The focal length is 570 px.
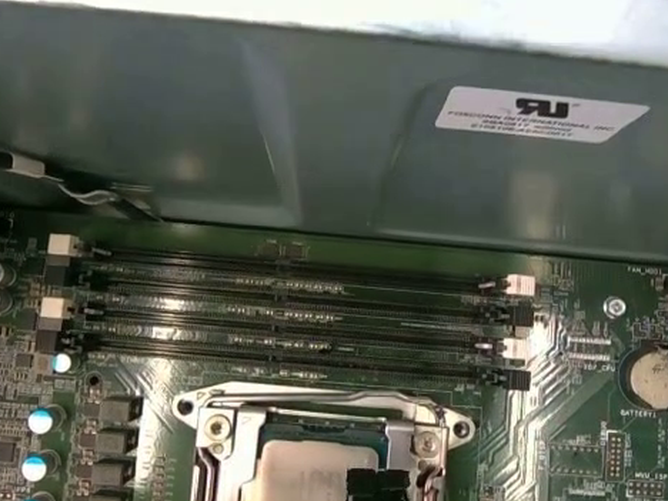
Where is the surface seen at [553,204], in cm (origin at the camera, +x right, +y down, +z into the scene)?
(5.6, -1.2, 14.5)

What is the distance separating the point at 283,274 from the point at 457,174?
3.35 inches

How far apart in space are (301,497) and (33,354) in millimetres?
102

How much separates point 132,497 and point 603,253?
0.180 m

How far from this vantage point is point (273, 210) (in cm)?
18.7

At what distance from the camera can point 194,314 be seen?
0.192 metres

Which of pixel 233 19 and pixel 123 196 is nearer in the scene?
pixel 233 19

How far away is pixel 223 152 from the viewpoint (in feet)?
0.439

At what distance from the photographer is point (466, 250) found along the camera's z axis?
0.198 metres

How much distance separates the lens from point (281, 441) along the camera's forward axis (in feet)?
0.596

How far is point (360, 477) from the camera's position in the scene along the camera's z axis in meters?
0.149

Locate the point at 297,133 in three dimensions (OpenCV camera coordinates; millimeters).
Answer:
(-7, -23, 111)

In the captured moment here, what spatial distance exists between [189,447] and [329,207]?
94 mm

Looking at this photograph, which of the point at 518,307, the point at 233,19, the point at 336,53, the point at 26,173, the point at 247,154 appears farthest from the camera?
the point at 518,307

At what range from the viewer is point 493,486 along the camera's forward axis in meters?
0.188

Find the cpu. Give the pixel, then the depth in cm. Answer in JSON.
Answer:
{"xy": [316, 487], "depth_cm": 17.9}

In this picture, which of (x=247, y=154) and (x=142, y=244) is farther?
(x=142, y=244)

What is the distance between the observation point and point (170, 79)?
94 millimetres
